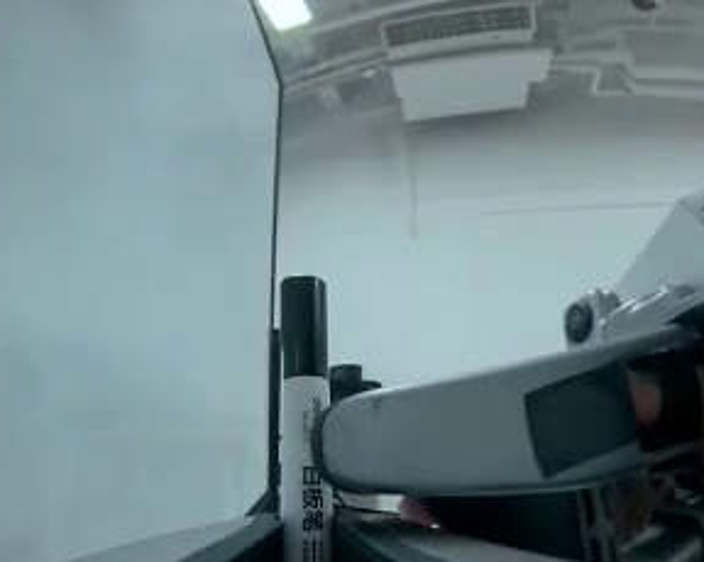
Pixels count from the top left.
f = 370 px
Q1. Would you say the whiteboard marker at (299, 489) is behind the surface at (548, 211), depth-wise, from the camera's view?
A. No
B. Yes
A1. A

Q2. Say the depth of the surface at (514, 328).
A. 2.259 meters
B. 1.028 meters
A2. A

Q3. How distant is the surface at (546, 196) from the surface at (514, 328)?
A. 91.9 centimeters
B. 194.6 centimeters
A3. A

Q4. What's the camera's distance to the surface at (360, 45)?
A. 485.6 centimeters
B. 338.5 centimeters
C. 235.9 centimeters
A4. C

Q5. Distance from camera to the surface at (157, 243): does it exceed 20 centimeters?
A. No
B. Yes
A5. B

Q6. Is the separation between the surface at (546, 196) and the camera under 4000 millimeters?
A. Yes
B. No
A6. A

